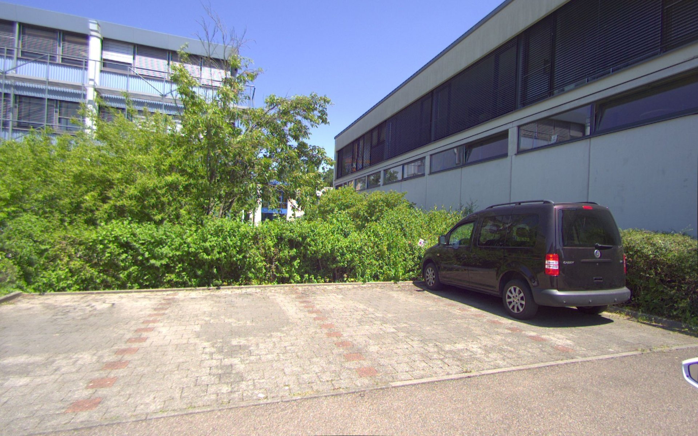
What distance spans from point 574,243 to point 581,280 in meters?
0.56

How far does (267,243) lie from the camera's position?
831 cm

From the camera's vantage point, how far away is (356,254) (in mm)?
8771

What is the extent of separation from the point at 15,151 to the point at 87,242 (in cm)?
375

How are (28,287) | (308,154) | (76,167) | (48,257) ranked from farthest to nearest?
(308,154)
(76,167)
(48,257)
(28,287)

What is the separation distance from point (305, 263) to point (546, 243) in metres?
5.16

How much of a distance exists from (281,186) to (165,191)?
3396 mm

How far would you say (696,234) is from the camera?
6.47 m

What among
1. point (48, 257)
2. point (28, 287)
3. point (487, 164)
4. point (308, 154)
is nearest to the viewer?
point (28, 287)

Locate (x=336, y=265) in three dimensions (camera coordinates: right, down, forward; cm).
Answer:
(-40, 110, 909)

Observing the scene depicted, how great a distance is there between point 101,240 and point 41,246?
3.42 feet

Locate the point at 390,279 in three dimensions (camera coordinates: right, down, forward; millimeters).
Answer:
(965, 1408, 8874)

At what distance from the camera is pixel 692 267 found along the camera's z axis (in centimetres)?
560

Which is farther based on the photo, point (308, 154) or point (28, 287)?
point (308, 154)

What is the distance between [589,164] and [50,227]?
1365cm

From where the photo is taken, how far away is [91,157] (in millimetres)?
7586

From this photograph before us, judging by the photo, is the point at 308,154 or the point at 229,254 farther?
the point at 308,154

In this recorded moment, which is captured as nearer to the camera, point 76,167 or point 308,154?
point 76,167

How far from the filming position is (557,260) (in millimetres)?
5324

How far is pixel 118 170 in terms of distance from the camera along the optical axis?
7.76 metres

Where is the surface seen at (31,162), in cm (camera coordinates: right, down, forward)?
(-750, -132, 839)

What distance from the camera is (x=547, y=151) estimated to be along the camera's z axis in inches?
436

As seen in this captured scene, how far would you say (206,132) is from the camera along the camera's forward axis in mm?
8274
